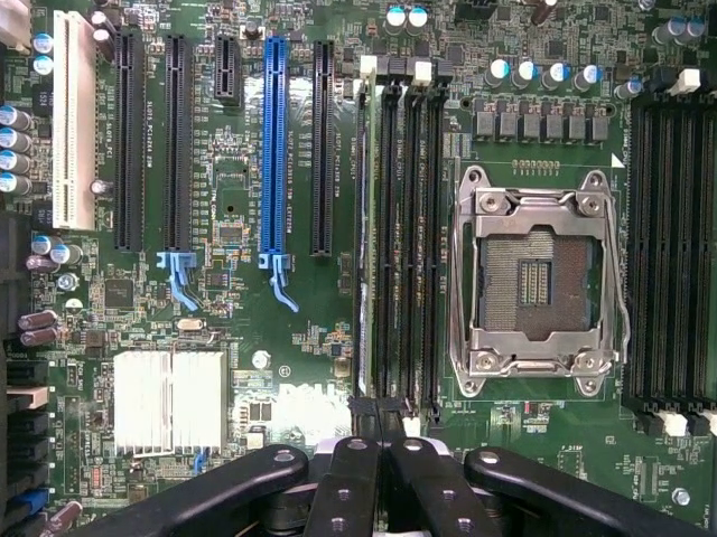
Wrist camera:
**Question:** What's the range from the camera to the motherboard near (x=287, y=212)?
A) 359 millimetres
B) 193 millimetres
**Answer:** B) 193 millimetres

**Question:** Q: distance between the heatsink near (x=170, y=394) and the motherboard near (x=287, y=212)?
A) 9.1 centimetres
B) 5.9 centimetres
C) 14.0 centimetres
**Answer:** A) 9.1 centimetres

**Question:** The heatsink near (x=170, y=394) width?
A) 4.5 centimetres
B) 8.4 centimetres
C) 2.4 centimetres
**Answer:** A) 4.5 centimetres

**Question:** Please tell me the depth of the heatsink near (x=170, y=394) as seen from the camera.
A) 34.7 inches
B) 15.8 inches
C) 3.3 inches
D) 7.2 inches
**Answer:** D) 7.2 inches

